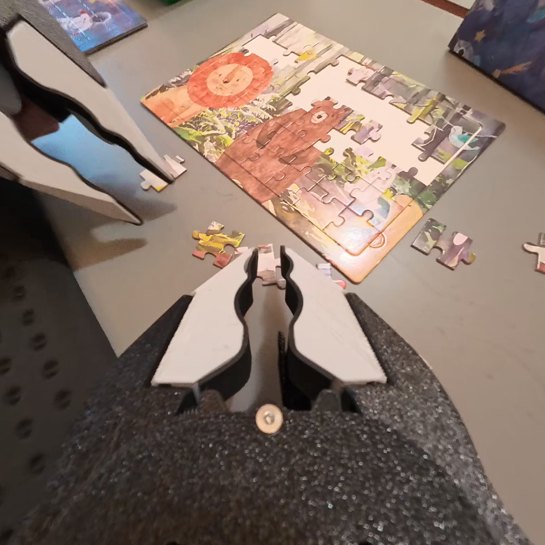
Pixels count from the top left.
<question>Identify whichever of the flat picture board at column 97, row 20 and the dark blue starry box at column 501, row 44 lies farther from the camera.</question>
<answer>The flat picture board is more distant.</answer>
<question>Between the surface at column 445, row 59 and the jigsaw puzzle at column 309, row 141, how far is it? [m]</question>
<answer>Just about 0.187 meters.</answer>
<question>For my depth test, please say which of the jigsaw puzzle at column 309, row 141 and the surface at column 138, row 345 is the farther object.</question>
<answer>The jigsaw puzzle at column 309, row 141 is the farther one.</answer>
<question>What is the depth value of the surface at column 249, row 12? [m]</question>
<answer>It's 0.301 meters away.</answer>
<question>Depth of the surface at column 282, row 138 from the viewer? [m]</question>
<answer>0.224 meters.</answer>
